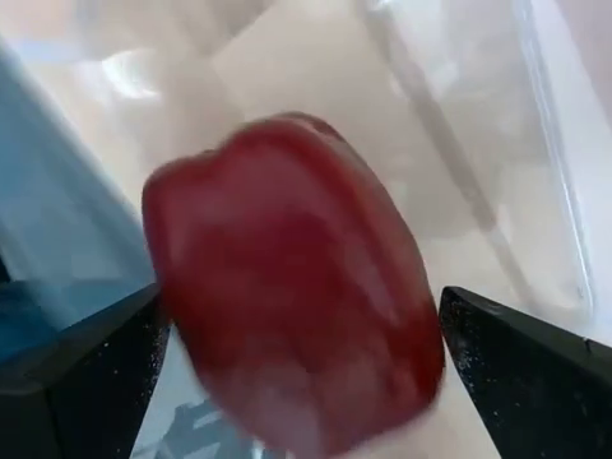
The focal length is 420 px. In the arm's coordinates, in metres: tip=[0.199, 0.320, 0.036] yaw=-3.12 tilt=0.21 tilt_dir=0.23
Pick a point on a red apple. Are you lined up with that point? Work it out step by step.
Red apple: at (291, 332)
Spot straight below the gripper: (310, 301)
Offset right in the image ≈ -0.003 m
Offset up in the image ≈ 0.004 m
Image right, in the arm's axes = (cos(yaw), sin(yaw)) = (cos(-3.12), sin(-3.12)) = (-1.000, -0.022)
Image up, in the arm's axes = (-sin(yaw), cos(yaw)) = (0.022, -1.000)
Move = offset right × image right + offset up × image up = -0.003 × (-1.000, -0.022) + 0.004 × (0.022, -1.000) = (0.003, -0.004) m
Goal = tip + move = (0.199, 0.320) + (0.003, -0.004) = (0.202, 0.316) m
Distance to move = √(0.003² + (-0.004)²) = 0.005 m
Lined up (within 0.02 m)? 0.005 < 0.02, so yes
